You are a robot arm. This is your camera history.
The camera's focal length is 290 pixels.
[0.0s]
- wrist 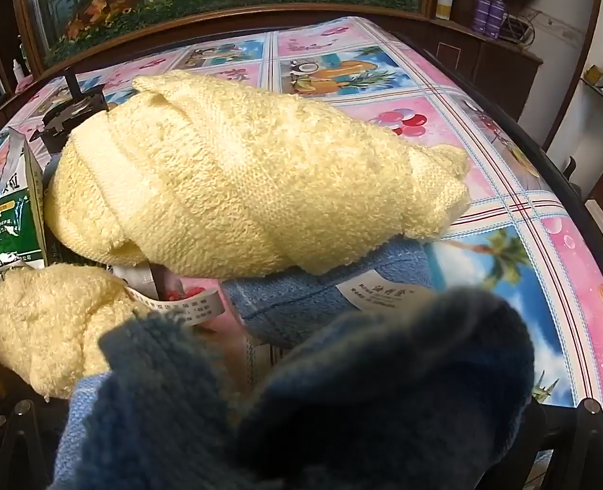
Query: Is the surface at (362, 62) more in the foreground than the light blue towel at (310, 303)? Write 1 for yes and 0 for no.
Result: 0
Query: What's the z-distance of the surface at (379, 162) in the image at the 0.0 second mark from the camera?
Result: 7 cm
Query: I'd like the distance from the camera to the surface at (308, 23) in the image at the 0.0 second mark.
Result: 90 cm
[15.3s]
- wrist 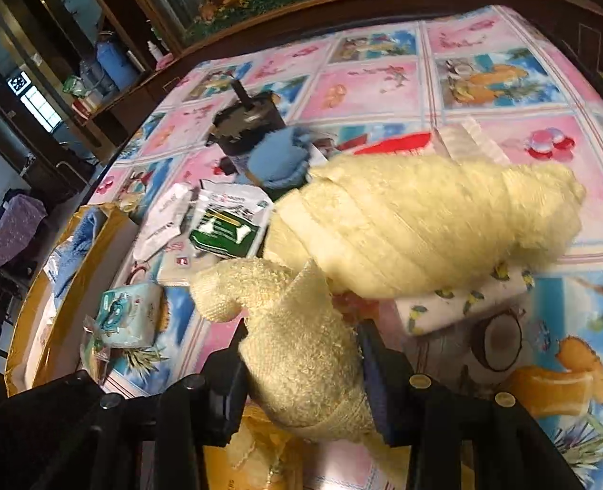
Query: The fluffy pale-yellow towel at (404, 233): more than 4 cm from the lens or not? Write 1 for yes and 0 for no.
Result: 1
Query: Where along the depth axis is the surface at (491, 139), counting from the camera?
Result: 18 cm
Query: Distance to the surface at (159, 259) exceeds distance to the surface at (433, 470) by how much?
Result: 21 cm
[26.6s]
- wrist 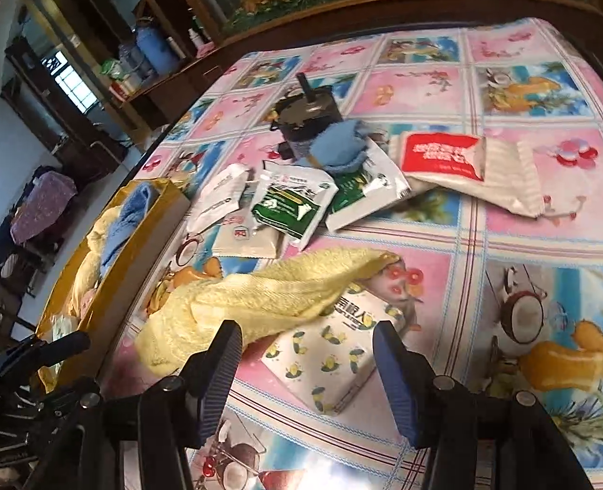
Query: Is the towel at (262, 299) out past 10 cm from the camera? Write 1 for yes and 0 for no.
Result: 1
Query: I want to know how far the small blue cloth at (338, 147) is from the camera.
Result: 22 cm
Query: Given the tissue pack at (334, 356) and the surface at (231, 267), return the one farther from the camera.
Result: The surface at (231, 267)
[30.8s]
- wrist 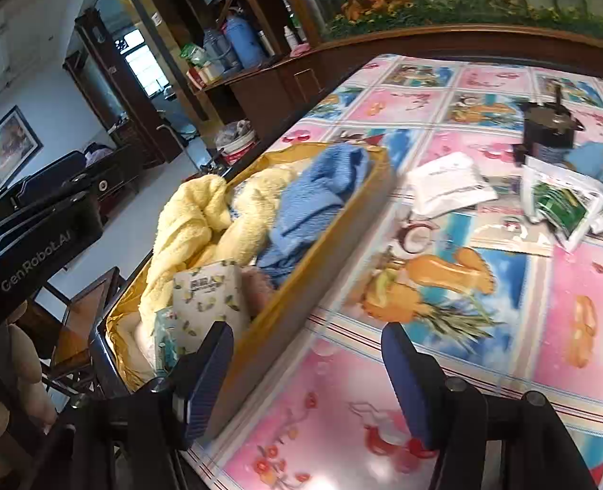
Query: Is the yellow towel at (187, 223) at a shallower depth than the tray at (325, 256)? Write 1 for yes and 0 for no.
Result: 0
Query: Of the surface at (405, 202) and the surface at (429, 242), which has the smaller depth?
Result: The surface at (429, 242)
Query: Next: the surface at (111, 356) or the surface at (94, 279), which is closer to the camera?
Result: The surface at (111, 356)
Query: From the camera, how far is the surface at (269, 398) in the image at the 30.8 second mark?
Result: 18 cm
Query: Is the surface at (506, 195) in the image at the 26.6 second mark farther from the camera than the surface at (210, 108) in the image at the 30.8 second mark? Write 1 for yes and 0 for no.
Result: 0
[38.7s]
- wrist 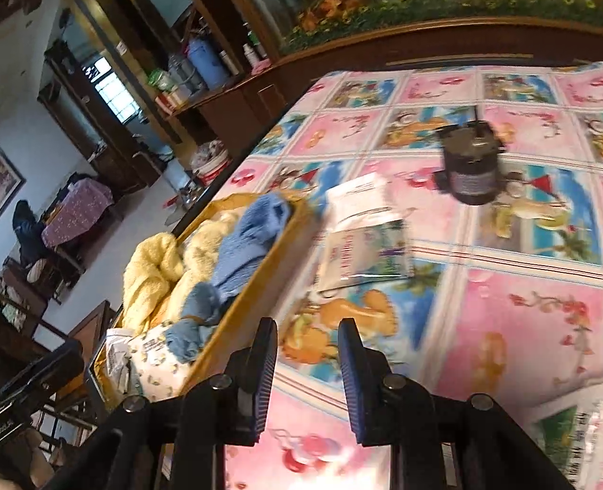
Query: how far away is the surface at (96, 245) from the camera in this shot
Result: 311 cm
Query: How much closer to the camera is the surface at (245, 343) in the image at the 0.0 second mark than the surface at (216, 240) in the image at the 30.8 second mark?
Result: 19 cm
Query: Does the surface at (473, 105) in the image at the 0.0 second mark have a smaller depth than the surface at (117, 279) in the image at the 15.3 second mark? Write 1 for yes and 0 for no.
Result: 1
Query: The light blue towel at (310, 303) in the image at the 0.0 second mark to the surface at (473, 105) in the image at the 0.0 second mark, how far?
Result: 24 cm
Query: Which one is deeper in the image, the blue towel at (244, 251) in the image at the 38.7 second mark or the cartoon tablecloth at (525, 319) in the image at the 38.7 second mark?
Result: The blue towel
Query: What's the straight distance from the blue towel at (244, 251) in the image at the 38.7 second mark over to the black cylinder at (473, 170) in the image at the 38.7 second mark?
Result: 22 cm
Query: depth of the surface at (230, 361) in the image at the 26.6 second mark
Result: 10 cm
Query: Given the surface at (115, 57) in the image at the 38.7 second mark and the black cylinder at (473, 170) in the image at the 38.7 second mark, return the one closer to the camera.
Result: The black cylinder at (473, 170) in the image at the 38.7 second mark
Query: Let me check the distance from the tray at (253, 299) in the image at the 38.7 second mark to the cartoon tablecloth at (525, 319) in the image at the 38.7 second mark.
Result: 22 cm
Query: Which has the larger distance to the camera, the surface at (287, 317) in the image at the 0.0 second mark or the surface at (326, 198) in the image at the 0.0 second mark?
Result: The surface at (287, 317) in the image at the 0.0 second mark
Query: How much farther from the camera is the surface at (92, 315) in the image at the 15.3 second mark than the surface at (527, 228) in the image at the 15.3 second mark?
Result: 16 cm
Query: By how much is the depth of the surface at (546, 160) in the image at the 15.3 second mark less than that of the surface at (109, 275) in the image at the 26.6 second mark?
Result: 10 cm
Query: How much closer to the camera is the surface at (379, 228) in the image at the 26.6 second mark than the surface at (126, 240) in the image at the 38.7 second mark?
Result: 242 cm
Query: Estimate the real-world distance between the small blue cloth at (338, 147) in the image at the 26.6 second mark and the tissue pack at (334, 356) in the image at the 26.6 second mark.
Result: 15 cm
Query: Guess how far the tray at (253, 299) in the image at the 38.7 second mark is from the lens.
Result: 25 cm
